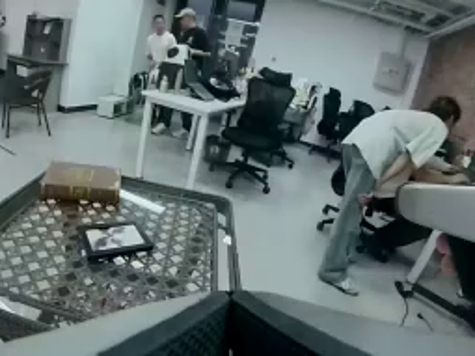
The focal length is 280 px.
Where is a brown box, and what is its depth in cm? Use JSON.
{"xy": [81, 181], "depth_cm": 73.9}
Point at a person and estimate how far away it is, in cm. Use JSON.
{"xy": [386, 170], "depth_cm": 155.5}
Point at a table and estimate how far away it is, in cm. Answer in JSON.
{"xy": [0, 282], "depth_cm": 42.6}
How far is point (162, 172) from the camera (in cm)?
264.8
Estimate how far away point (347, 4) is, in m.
4.289
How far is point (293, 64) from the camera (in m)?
5.022
